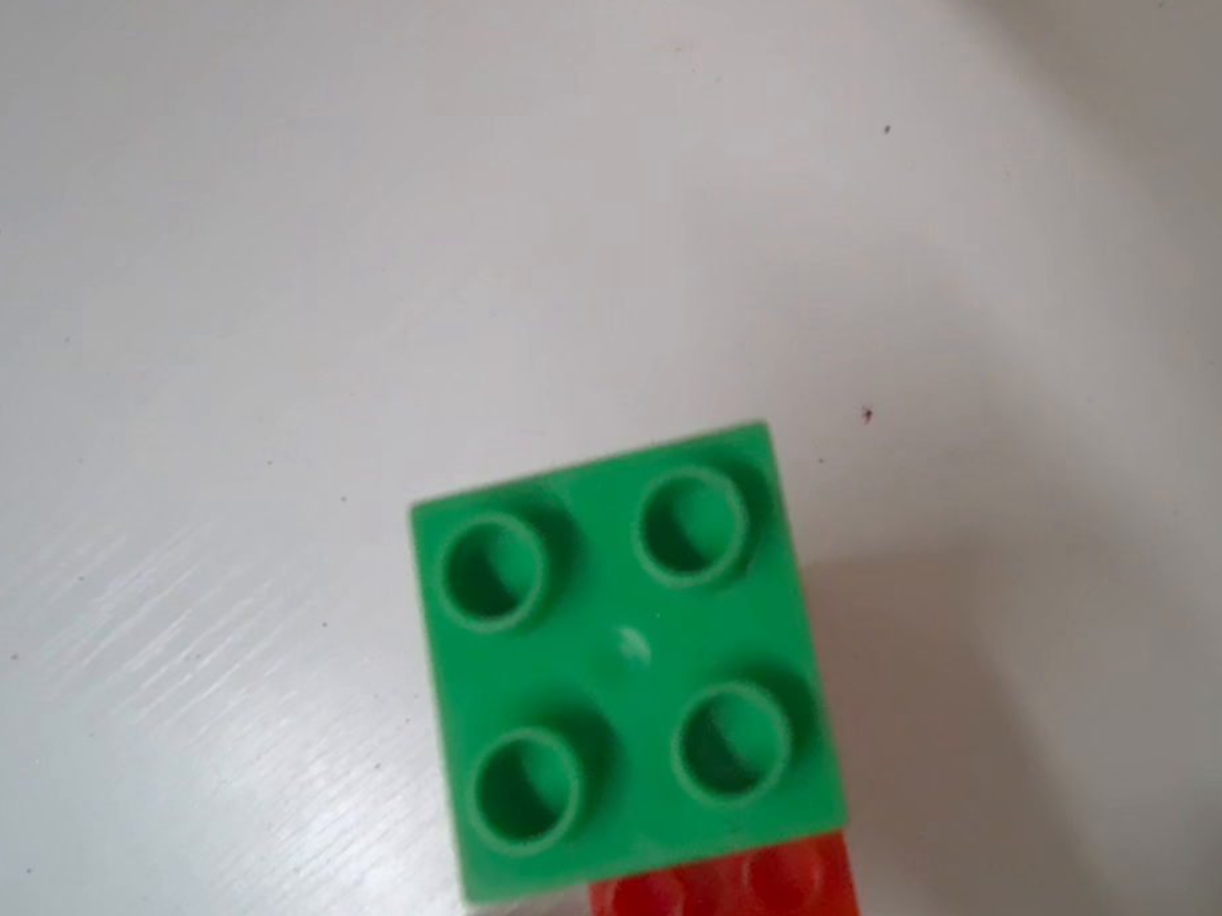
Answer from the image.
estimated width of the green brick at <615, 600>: 3.2 cm.
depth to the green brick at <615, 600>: 7.7 cm.
